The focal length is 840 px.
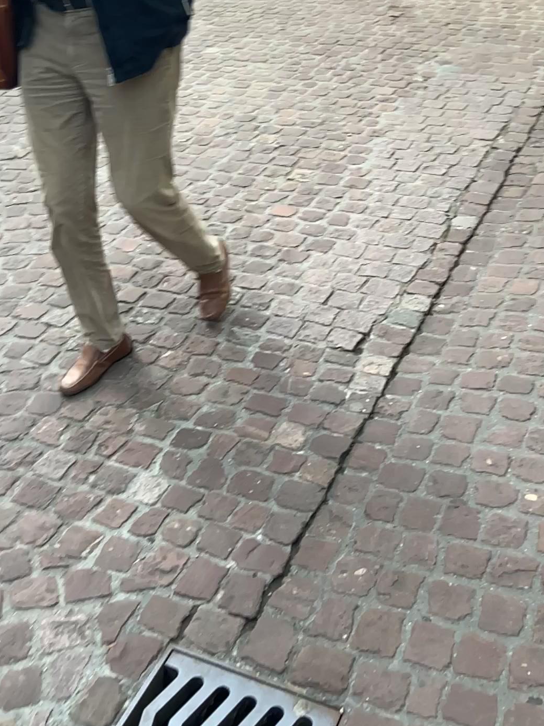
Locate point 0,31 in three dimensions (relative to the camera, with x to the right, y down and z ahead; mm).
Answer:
(-675, -821, 2072)

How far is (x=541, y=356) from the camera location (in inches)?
91.3

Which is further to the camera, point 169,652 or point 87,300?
point 87,300

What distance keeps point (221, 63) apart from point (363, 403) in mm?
3191

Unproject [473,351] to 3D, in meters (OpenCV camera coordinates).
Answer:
(0.57, -0.03, 2.38)

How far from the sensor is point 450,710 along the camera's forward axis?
1.49m

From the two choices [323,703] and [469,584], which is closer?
[323,703]

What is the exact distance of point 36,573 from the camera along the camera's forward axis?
182 cm

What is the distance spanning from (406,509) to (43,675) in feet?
2.77

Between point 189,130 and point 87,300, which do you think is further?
point 189,130

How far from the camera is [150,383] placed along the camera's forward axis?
2.36m

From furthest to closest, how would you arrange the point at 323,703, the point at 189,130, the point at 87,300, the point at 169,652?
the point at 189,130, the point at 87,300, the point at 169,652, the point at 323,703

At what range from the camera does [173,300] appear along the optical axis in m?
2.71

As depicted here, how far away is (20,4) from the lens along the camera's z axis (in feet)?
6.70

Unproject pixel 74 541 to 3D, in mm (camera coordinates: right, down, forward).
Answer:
(-445, 403, 1897)

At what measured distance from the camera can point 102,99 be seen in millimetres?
2061

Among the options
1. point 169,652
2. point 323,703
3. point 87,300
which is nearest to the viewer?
point 323,703

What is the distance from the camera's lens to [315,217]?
124 inches

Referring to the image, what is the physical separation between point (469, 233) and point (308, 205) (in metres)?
0.63

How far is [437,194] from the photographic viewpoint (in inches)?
129

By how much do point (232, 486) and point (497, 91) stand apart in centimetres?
295

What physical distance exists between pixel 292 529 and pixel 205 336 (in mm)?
814

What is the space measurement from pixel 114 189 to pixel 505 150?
6.56ft
